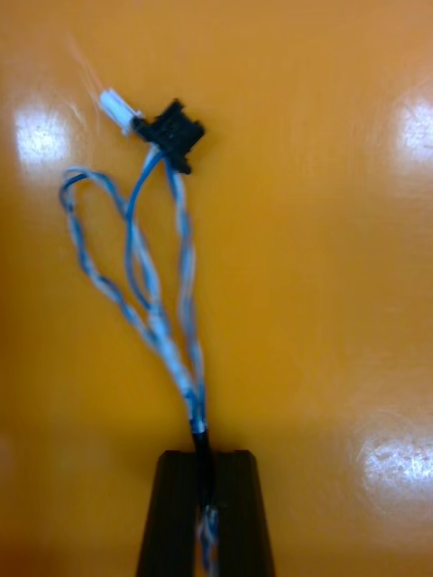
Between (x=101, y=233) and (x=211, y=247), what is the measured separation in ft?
0.087

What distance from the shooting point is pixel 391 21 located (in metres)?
0.073

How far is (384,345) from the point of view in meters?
0.091

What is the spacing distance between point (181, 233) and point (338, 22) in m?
0.055

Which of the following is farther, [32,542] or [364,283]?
[32,542]

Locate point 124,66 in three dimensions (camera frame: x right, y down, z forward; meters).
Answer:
(-0.018, -0.048, 0.075)

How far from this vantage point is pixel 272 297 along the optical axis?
8.8 centimetres

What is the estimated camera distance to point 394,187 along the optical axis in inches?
3.18

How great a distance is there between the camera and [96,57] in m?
0.075

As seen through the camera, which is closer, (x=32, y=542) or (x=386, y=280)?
(x=386, y=280)

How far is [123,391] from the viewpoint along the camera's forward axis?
0.315ft

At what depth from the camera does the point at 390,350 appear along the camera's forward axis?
0.091 metres

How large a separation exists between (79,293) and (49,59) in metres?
0.052

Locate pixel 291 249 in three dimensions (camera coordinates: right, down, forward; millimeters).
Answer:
(20, -9, 85)

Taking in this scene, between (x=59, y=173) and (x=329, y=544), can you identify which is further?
(x=329, y=544)

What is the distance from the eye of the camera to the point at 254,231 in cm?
8.4

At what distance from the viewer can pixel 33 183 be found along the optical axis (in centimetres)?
8.2

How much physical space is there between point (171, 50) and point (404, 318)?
3.25 inches

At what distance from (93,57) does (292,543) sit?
141 mm

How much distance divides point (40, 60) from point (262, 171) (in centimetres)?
5.4

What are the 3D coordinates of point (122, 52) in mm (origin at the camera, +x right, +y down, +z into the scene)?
(-18, -50, 75)
